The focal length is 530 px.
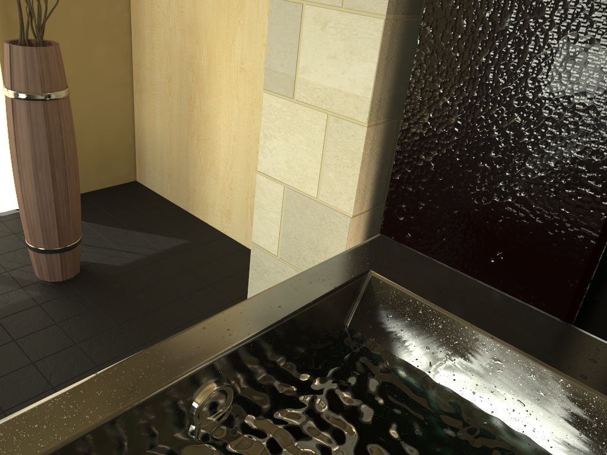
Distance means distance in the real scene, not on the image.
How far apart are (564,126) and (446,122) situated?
30 centimetres

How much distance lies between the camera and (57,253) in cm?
218

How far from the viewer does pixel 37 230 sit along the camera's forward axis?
2.12 meters

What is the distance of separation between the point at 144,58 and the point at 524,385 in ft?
8.47

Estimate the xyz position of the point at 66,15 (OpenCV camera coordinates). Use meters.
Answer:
(-1.18, -1.01, 2.61)

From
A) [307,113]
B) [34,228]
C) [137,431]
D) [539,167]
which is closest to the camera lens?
[137,431]

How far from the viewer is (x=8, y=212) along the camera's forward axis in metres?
2.75

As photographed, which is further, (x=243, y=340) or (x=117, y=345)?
(x=117, y=345)

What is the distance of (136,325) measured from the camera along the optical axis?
2059 mm

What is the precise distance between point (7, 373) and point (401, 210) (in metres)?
1.42

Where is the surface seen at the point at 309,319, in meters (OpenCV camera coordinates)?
(0.01, 0.20, 1.05)

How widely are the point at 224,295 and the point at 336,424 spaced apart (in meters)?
1.44

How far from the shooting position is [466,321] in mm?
1038

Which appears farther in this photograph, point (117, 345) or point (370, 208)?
point (117, 345)

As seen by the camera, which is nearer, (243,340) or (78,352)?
(243,340)

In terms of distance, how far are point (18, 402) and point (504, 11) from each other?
1.80m

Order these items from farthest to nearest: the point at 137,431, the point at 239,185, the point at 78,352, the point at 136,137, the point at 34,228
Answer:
the point at 136,137 → the point at 239,185 → the point at 34,228 → the point at 78,352 → the point at 137,431

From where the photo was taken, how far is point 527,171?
132 centimetres

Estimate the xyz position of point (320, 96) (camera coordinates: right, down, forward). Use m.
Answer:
(0.05, -0.40, 1.69)

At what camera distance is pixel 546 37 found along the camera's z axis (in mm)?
1211

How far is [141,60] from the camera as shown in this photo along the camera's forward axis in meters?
2.90

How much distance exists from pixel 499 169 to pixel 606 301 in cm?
57

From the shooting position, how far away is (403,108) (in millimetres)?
1712
